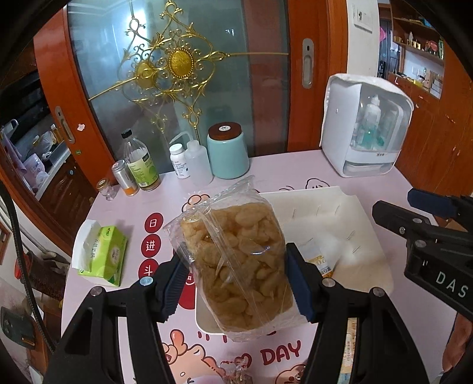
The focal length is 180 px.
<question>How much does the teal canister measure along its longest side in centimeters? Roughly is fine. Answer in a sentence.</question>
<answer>It comes to about 16 cm.</answer>
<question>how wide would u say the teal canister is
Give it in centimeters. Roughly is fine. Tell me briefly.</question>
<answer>Something like 10 cm.</answer>
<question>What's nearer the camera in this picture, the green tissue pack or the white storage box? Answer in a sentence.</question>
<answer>The green tissue pack is closer.</answer>
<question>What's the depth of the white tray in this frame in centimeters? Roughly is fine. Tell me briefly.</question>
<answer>Estimated at 29 cm.</answer>
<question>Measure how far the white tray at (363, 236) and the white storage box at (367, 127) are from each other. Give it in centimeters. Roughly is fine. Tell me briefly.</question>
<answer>roughly 30 cm</answer>
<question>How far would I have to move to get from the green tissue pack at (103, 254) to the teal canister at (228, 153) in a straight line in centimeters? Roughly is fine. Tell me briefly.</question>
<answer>Looks like 38 cm.</answer>
